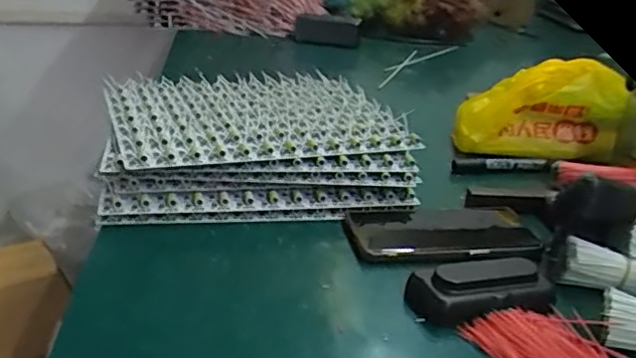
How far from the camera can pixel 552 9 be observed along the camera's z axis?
3.540 ft

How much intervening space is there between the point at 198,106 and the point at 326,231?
0.727 feet

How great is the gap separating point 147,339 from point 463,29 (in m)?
0.961

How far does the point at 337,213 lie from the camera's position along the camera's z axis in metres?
0.556

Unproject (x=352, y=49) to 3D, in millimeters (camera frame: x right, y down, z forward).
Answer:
(66, -249, 1149)

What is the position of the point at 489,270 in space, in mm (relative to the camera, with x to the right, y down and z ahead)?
(127, 68, 443)

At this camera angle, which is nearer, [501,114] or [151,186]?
[151,186]

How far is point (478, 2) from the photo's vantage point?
1.148 m

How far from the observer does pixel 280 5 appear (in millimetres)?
1210

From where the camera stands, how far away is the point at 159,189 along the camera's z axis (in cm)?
53.5

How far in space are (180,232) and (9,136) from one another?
124.9 cm

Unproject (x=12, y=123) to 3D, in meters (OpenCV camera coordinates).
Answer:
(-0.787, -0.142, 1.542)

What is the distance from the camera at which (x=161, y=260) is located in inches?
18.74

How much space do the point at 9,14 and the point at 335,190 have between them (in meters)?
1.237

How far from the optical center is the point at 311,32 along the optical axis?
1.180 meters

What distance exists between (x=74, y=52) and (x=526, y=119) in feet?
3.663

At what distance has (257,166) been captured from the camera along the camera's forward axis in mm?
548

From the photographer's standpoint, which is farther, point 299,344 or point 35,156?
point 35,156

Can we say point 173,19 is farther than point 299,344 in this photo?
Yes

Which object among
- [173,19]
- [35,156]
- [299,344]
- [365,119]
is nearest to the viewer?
[299,344]

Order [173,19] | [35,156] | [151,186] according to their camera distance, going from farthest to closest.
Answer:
1. [35,156]
2. [173,19]
3. [151,186]

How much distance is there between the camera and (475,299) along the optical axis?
1.384 ft

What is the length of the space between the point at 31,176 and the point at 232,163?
1.195 meters
